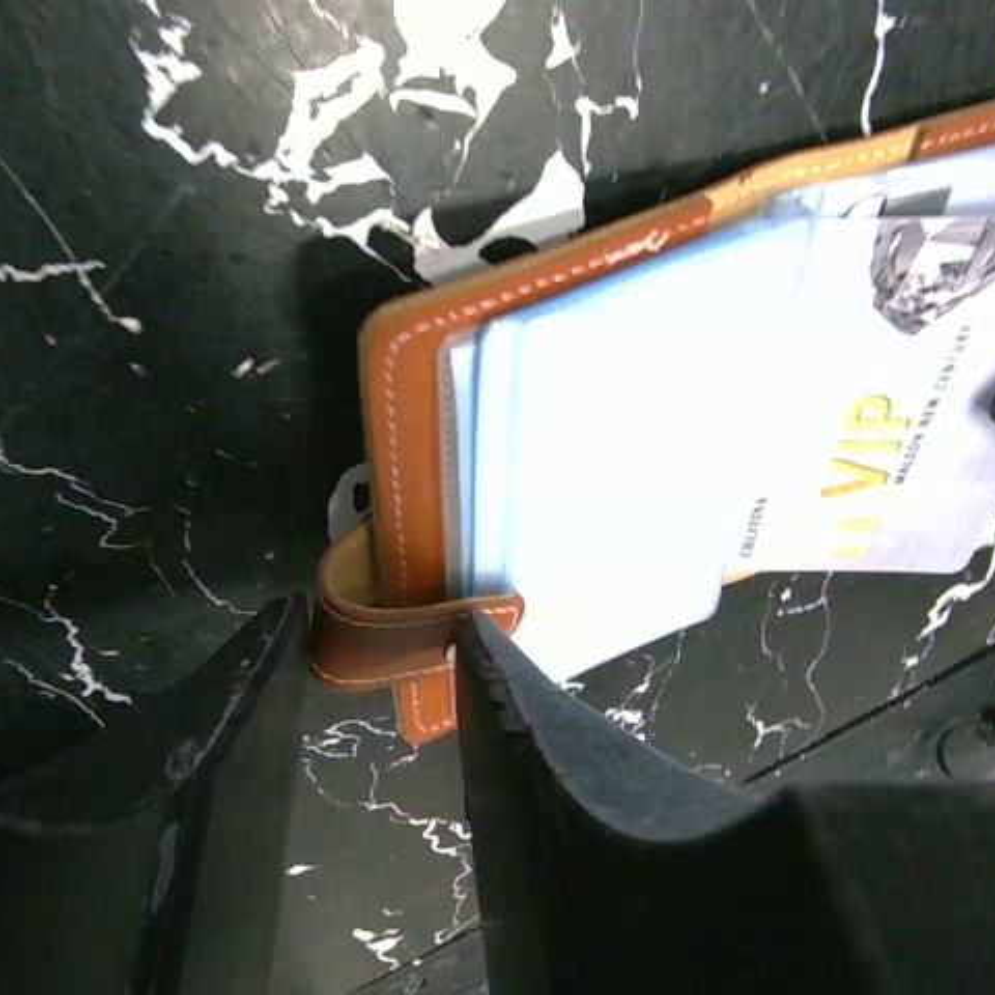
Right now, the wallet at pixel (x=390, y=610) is 1.1 cm from the gripper tips.
